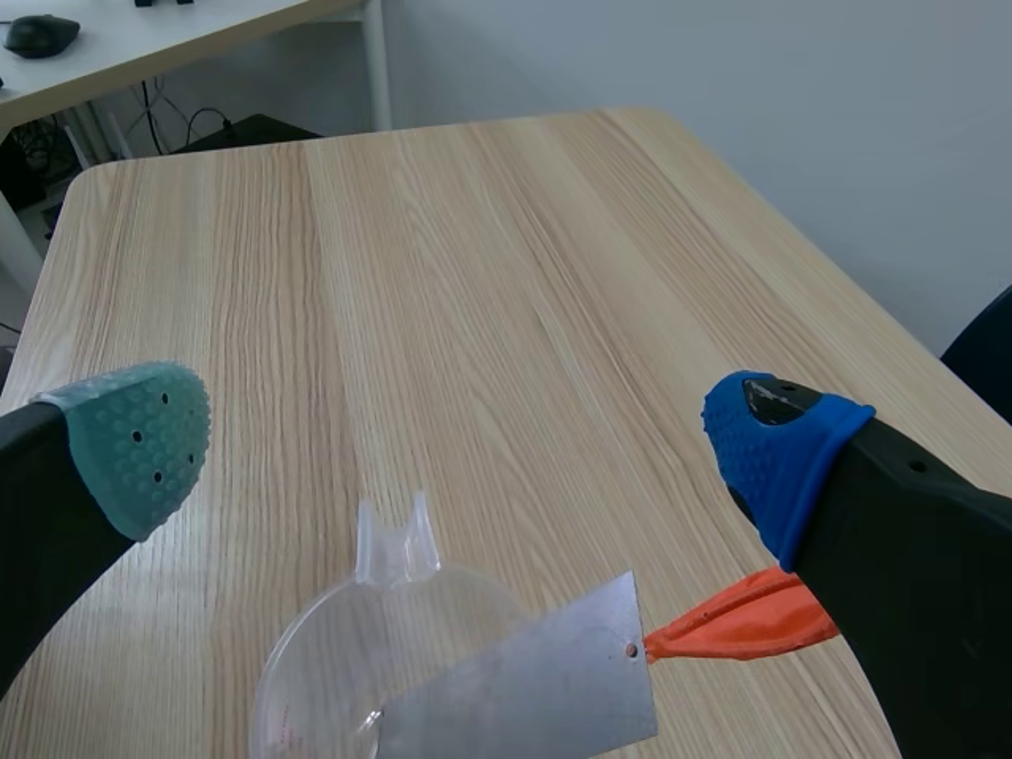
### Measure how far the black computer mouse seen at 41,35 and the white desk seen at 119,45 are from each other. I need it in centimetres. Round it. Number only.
7

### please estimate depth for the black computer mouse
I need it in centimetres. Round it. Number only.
70

